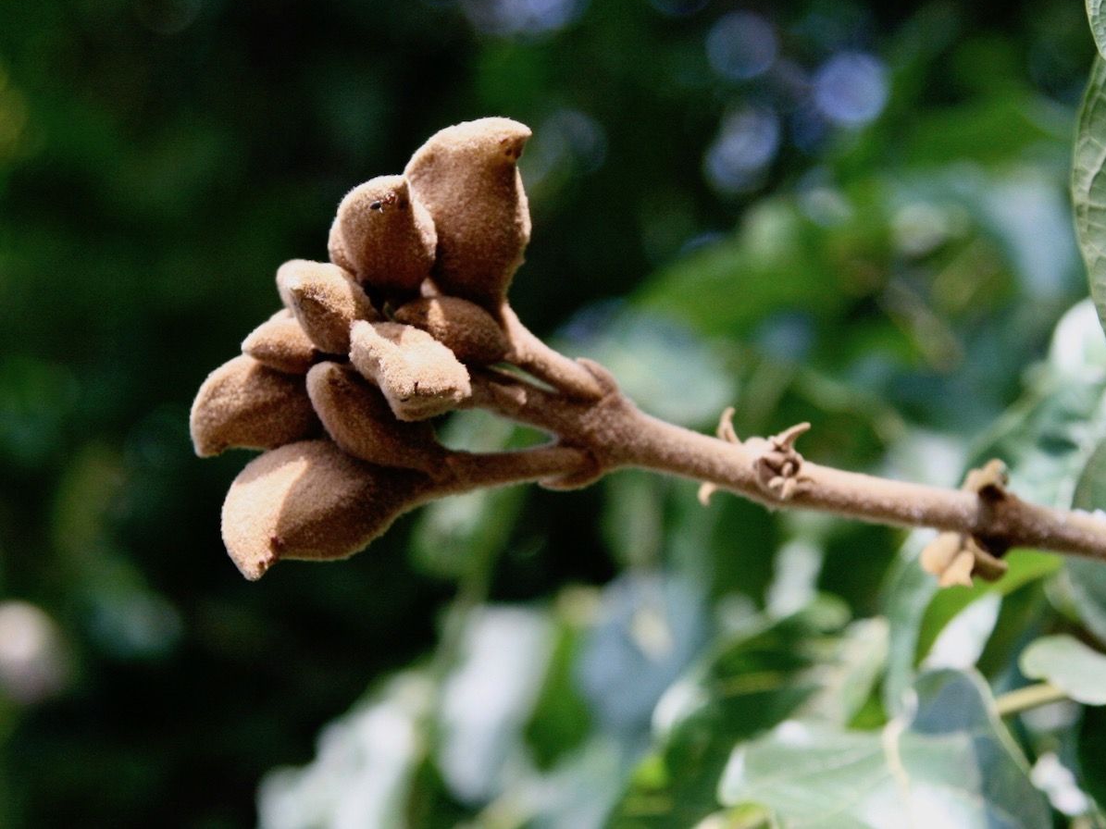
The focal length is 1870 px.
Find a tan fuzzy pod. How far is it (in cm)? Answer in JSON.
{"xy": [311, 504], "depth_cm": 17.4}
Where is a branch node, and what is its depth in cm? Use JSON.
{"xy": [968, 546], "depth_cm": 19.2}
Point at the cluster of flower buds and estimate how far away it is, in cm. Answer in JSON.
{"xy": [372, 352], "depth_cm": 16.9}
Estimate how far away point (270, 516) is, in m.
0.173
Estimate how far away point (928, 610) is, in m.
0.247
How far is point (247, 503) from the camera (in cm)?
17.6
